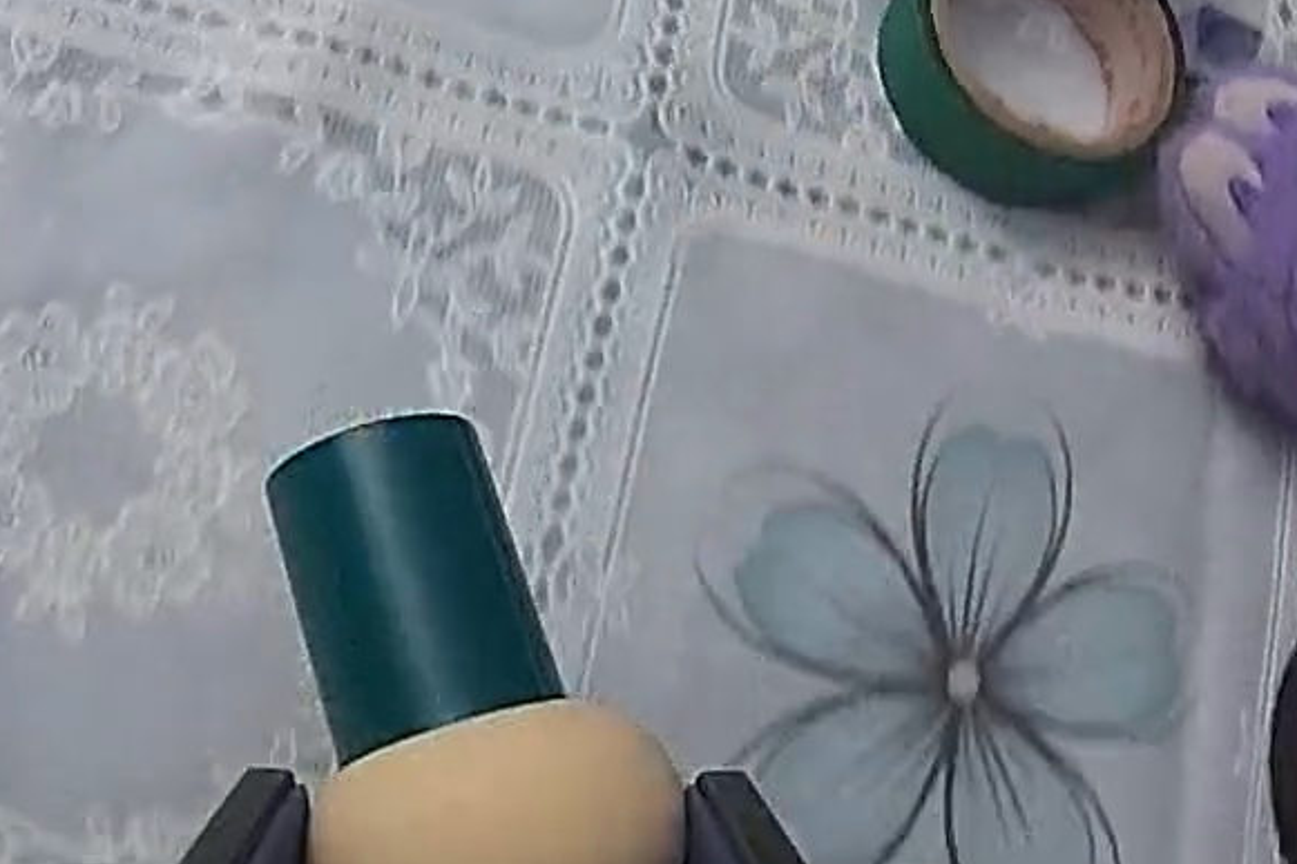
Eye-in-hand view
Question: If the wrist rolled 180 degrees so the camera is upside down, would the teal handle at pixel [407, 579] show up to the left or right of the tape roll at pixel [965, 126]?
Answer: right

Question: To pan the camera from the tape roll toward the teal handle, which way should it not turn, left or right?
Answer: right

